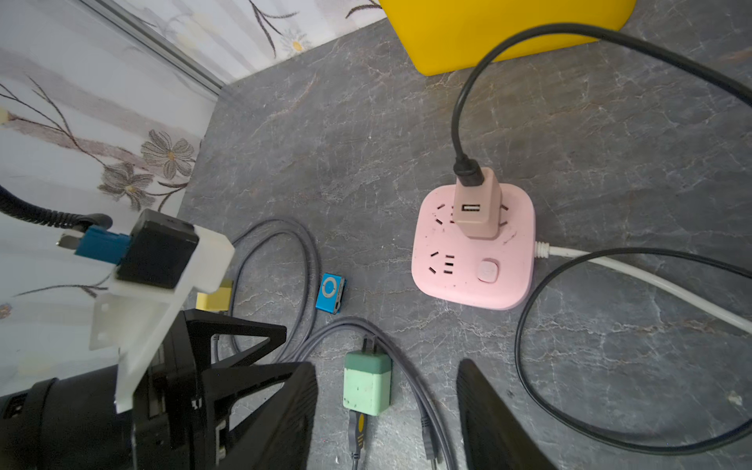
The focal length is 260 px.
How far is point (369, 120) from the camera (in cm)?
36.8
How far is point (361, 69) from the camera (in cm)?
40.7
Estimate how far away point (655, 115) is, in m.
0.204
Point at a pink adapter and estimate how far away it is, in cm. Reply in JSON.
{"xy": [471, 271], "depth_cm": 21.6}
